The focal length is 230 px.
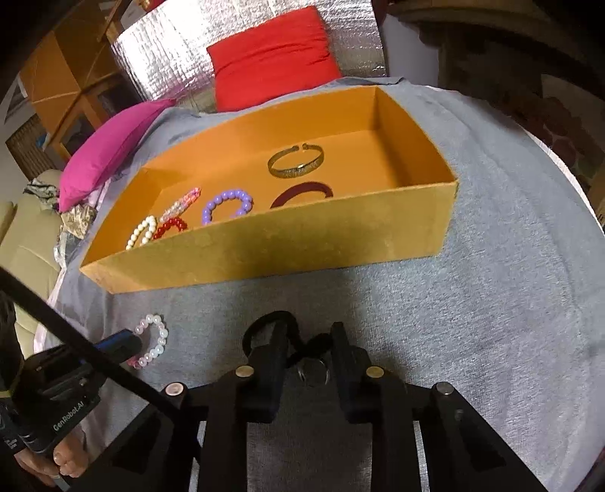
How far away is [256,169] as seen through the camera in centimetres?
25.3

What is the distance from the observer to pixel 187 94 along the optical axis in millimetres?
675

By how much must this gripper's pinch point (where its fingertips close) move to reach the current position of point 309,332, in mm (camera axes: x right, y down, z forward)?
(1, 4, 9)

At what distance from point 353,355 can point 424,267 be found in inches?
3.36

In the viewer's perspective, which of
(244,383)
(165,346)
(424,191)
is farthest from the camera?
(165,346)

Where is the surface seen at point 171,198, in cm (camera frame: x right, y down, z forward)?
(-20.2, -10.2, 29.5)

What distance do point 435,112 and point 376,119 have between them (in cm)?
10.5

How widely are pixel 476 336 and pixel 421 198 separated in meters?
0.088

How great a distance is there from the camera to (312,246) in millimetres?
136

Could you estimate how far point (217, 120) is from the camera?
0.470 m

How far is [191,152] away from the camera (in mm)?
274

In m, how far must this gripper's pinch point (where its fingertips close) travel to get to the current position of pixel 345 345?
0.035

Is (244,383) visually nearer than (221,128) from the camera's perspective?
Yes

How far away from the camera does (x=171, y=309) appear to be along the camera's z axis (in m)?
0.180

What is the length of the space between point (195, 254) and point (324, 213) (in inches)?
3.64

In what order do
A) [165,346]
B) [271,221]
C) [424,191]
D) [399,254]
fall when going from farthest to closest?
1. [165,346]
2. [399,254]
3. [271,221]
4. [424,191]

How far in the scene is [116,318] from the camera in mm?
203

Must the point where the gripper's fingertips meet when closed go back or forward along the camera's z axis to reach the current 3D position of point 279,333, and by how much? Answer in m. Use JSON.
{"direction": "back", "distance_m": 0.022}

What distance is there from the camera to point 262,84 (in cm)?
51.9

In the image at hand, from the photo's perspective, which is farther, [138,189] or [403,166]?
[138,189]

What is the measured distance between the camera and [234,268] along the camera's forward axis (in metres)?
0.160

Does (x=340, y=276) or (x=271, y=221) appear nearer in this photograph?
(x=271, y=221)

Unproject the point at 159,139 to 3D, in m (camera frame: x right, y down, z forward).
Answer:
(-0.380, -0.327, 0.444)

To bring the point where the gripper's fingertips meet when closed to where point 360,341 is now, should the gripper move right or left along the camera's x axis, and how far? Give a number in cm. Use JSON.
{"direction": "right", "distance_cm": 3.0}

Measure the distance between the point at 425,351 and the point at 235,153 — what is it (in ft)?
1.013

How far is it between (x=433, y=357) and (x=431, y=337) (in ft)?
0.039

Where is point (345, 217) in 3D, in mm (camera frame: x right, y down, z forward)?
(20, -25, 114)
